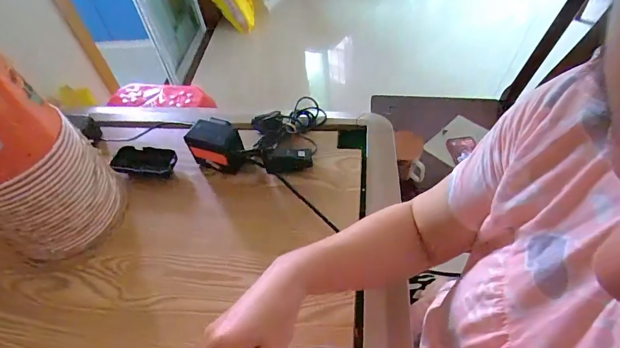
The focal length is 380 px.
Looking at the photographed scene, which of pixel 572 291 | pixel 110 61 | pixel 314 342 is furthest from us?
pixel 110 61

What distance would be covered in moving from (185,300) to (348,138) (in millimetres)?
368

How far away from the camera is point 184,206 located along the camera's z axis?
58.8cm

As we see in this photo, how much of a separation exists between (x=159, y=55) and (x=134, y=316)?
2.120 meters

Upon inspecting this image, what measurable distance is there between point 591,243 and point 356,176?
0.380 metres

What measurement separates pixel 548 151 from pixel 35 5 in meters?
1.476

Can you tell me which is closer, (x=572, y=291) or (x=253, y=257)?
(x=572, y=291)

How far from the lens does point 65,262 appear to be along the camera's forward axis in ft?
1.794

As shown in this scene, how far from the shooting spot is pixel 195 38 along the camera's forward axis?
2203mm

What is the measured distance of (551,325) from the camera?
0.888 ft

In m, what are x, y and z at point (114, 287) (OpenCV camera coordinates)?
(-0.268, 0.156, 0.519)

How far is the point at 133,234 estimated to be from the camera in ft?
1.856

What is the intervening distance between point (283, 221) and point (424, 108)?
869 millimetres

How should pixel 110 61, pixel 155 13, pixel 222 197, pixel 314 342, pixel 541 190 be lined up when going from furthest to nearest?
pixel 110 61 > pixel 155 13 > pixel 222 197 > pixel 314 342 > pixel 541 190

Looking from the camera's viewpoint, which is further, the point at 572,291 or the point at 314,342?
the point at 314,342

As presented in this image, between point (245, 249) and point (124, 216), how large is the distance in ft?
0.675

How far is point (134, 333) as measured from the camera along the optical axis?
472 millimetres

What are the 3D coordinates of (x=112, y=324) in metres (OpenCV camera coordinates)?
(-0.252, 0.192, 0.484)

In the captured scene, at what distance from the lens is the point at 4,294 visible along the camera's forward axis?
1.715 ft

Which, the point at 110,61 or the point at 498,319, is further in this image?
the point at 110,61

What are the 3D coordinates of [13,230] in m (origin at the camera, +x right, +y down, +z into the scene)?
(-0.386, 0.074, 0.492)

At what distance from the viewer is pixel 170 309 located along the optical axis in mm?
490

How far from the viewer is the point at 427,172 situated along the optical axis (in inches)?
37.91
